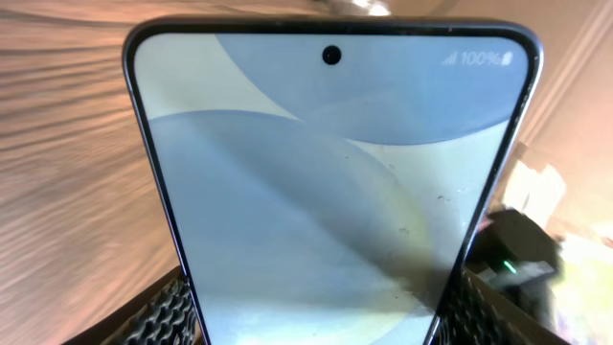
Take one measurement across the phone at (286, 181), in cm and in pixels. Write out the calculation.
True span ≈ 7.5 cm
Opposite edges: (156, 181), (494, 181)
Span in the image = 494 - 156 = 338 px
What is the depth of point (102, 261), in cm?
18.6
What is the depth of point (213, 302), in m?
0.091
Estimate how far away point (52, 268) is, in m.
0.156
